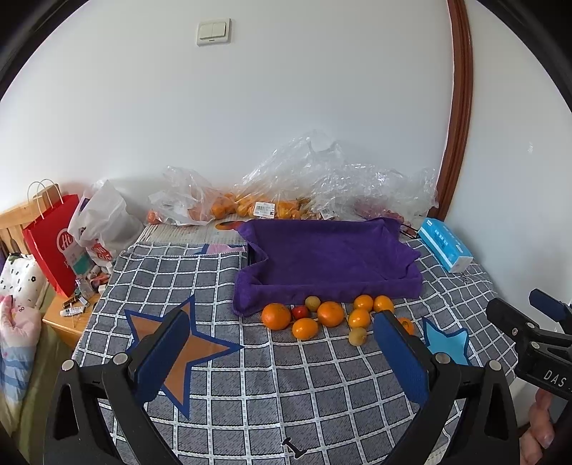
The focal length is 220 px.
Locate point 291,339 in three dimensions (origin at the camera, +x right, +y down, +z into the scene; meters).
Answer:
(0.014, 0.129, 0.291)

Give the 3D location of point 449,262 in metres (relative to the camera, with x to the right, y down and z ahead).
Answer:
(0.395, 0.033, 0.408)

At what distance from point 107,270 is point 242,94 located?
2.195 feet

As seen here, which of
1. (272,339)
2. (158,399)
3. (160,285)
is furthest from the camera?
(160,285)

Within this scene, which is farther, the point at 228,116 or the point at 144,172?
the point at 144,172

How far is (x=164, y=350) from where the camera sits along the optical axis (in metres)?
0.076

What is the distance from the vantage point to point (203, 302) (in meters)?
0.329

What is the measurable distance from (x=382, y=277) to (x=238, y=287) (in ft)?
0.889

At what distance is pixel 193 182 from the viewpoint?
15.54 inches

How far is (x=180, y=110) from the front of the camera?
18.13 inches

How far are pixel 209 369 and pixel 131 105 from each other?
0.682 m

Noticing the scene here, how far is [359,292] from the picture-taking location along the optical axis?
0.342 metres

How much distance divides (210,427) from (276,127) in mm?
629

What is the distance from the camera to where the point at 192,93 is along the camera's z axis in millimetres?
438

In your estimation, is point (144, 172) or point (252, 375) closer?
point (252, 375)

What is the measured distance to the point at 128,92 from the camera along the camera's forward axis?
0.391 meters

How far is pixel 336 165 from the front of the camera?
53.7cm

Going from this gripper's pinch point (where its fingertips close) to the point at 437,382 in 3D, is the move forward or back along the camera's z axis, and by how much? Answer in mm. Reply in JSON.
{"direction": "back", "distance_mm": 80}

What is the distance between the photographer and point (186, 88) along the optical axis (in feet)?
1.400

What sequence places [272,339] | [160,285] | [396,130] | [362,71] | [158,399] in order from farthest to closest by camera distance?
[396,130] → [362,71] → [160,285] → [272,339] → [158,399]

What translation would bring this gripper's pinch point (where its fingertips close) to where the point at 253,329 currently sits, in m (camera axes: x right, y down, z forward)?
(-0.041, 0.083, 0.171)

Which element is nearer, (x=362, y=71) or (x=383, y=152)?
(x=362, y=71)

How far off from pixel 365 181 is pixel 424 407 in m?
0.496

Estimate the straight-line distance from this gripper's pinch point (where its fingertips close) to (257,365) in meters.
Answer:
0.167

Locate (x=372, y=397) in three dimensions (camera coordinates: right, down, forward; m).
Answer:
(0.114, 0.188, 0.212)

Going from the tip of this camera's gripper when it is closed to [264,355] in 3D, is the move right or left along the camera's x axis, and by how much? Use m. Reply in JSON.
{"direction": "left", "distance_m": 0.022}
